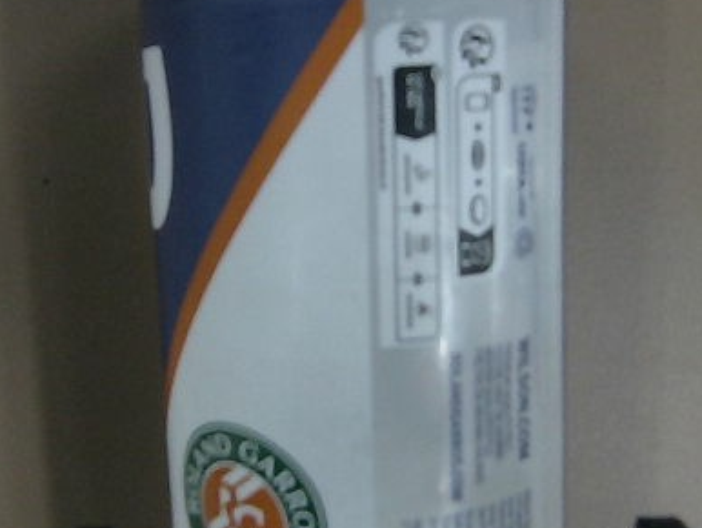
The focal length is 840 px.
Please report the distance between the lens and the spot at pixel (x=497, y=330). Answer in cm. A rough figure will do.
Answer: 13 cm
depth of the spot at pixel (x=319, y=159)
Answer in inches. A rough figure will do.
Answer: 5 in
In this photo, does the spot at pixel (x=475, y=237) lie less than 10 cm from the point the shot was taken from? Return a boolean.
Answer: false
